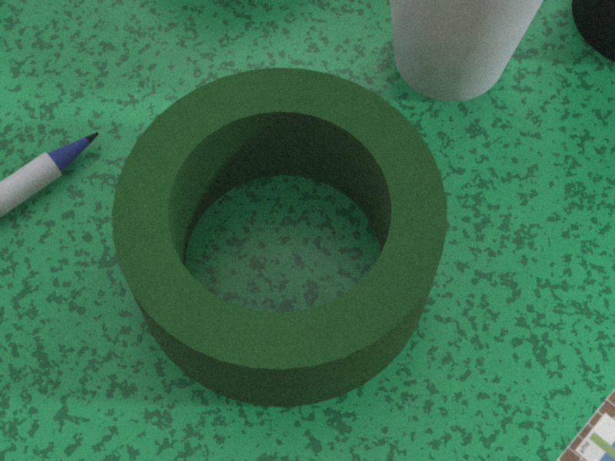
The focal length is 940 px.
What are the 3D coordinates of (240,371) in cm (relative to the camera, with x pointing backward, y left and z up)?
(-30.2, 2.2, -4.5)

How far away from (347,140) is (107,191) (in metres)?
0.104

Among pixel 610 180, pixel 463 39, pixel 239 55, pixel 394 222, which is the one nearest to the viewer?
pixel 394 222

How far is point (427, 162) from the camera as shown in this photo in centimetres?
32.6

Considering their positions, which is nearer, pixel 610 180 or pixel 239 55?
pixel 610 180

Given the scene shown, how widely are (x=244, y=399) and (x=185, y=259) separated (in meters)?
0.062

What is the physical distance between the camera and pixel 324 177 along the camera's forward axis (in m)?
0.373

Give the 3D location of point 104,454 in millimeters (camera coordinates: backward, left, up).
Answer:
(-332, 72, -79)

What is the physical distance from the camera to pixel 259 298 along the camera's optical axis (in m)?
0.356

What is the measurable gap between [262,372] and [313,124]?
94 millimetres

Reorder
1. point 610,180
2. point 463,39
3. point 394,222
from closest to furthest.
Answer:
point 394,222 → point 463,39 → point 610,180

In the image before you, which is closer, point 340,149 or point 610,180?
point 340,149

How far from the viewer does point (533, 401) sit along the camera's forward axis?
1.113 feet

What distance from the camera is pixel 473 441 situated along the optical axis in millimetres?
333

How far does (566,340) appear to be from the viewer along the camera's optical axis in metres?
0.349

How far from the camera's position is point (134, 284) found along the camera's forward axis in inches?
12.09

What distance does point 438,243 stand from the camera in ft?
1.026

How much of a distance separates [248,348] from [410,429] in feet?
0.246

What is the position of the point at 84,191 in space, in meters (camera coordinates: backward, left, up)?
(-0.375, 0.089, 0.016)

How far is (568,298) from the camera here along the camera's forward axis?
14.00 inches

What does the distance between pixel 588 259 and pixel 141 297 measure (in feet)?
0.567

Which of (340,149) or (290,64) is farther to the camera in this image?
(290,64)

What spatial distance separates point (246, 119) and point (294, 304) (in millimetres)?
73
